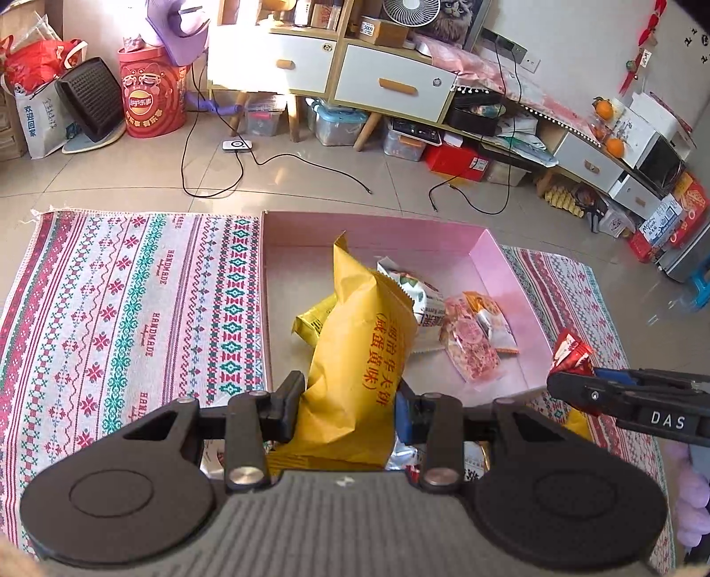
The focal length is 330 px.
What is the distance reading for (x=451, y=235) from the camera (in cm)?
35.1

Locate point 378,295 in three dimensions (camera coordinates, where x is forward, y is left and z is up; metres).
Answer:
(0.139, -0.014, 0.003)

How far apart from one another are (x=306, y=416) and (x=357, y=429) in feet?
0.067

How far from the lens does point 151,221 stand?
0.298 meters

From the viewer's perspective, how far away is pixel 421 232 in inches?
13.41

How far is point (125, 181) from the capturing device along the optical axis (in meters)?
0.785

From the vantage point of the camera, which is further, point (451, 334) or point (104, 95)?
point (104, 95)

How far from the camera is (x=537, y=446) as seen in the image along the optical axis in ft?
0.206

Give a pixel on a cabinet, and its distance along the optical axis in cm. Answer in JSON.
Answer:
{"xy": [355, 76], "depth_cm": 83.6}

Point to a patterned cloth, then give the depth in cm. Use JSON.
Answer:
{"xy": [133, 302], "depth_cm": 24.3}

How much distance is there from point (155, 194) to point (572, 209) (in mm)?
1774

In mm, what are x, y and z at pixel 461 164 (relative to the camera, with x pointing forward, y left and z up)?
(1119, -443, 529)

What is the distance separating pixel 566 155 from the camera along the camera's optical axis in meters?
1.046

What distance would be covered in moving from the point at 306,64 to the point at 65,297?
3.034ft

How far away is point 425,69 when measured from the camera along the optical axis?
2.675 ft

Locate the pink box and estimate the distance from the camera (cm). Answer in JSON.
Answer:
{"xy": [400, 231], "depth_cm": 33.5}

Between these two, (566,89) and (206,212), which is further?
(566,89)

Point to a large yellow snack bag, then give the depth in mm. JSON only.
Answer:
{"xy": [360, 346], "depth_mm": 129}

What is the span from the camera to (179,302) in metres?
0.259

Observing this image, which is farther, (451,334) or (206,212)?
(206,212)

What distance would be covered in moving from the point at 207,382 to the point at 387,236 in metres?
0.224
